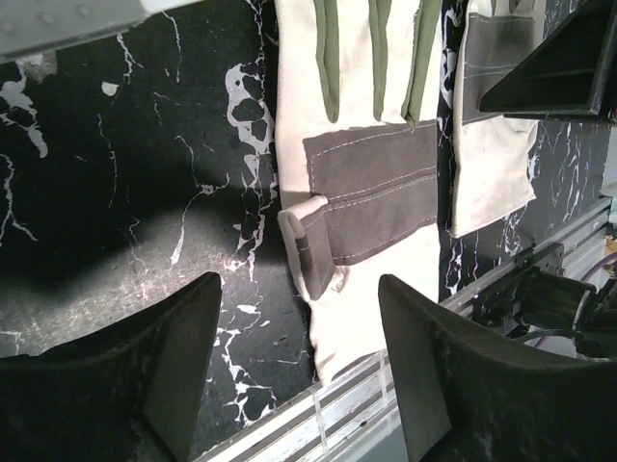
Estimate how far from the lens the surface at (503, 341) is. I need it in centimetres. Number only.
8.3
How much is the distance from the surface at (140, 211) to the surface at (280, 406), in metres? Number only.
0.155
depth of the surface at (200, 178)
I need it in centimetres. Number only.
17.7
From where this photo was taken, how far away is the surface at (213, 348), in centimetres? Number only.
20.2
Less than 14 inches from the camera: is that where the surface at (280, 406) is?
Yes.
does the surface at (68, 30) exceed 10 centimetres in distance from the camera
No.
